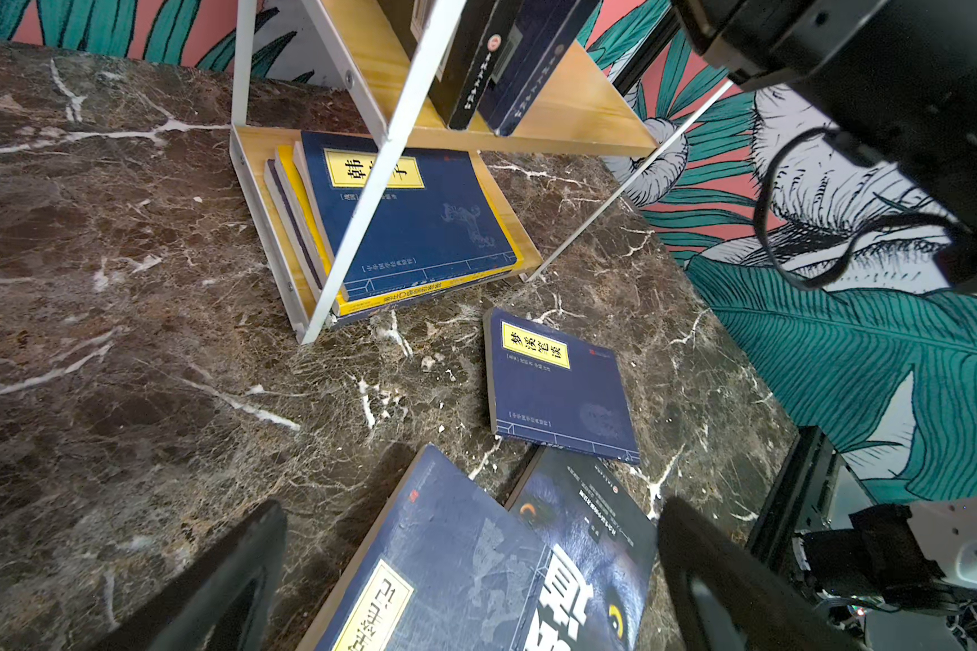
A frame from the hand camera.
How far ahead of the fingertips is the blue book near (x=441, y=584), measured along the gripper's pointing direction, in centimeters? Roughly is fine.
Approximately 9 cm.
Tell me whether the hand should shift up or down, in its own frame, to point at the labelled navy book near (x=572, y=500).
Down.
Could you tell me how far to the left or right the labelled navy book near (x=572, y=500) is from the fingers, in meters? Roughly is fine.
Right 0.10 m.
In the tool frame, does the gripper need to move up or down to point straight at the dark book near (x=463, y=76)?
Up.
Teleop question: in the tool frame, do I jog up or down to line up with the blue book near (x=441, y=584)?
Down.
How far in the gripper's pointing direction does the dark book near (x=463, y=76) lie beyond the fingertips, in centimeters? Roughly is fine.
Approximately 13 cm.
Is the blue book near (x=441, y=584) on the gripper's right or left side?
Left.
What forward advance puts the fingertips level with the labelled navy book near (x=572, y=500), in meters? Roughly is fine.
Approximately 0.17 m.
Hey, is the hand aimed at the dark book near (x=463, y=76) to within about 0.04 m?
No.
